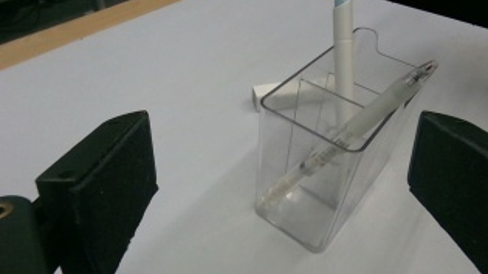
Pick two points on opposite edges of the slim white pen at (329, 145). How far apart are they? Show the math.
True size ~ 13.9 cm
Edge pixels: (258, 202), (436, 63)
Size in the image = sqrt((436 - 258)**2 + (202 - 63)**2) = 226 px
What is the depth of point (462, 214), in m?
0.09
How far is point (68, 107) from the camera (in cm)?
33.2
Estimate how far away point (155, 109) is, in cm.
33.6
